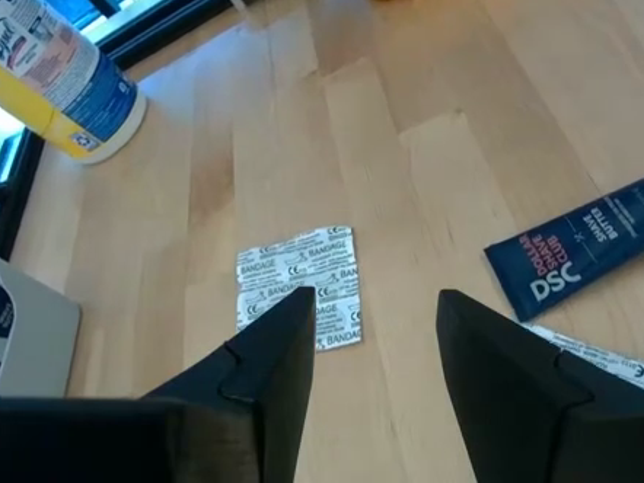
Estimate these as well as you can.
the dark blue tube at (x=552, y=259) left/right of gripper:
right
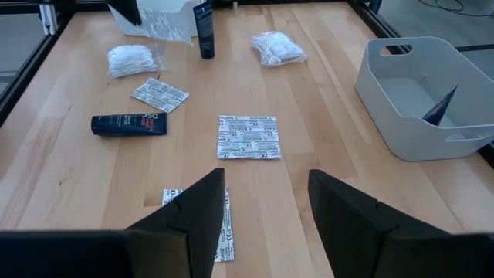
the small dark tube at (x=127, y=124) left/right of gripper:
left
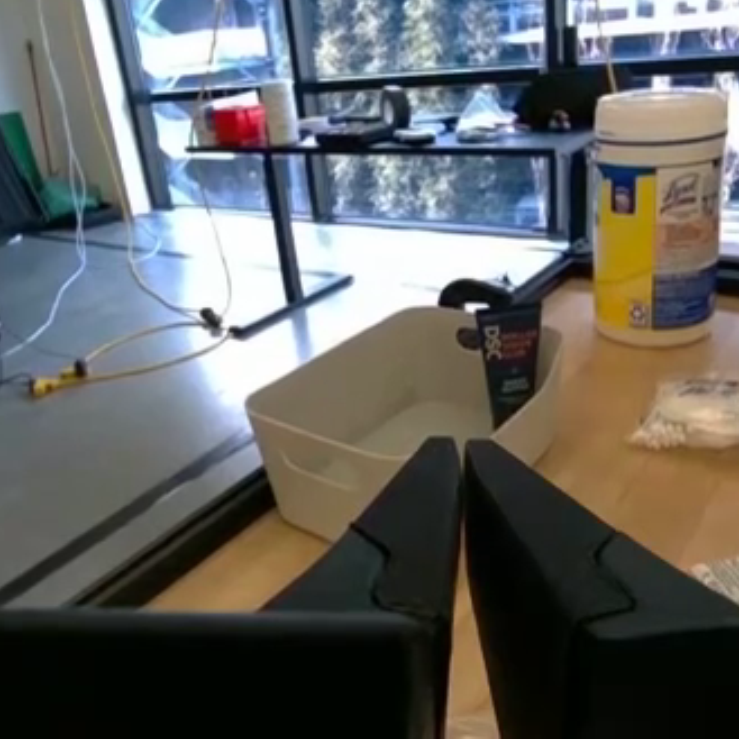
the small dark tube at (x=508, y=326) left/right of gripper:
right
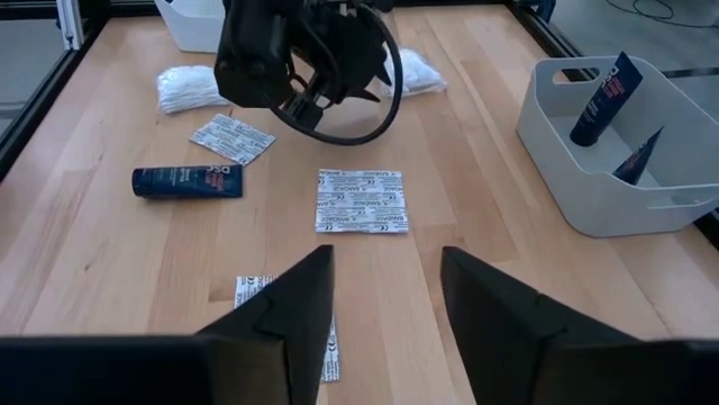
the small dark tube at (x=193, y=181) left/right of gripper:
left
